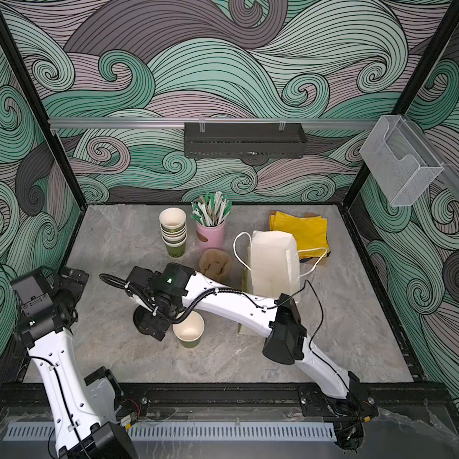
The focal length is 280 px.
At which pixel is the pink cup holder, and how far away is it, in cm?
(207, 237), 99.5 cm
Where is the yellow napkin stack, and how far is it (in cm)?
(311, 234), 106.6 cm
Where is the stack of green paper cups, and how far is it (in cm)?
(173, 220), 96.8 cm
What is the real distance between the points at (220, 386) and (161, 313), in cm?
37.5
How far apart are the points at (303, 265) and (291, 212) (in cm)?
27.8
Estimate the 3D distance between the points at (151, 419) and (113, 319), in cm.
31.1
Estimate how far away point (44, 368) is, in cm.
44.7
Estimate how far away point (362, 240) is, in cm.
116.5
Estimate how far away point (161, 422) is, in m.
0.722
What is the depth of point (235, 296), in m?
0.534
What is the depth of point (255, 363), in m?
0.817
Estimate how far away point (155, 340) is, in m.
0.859
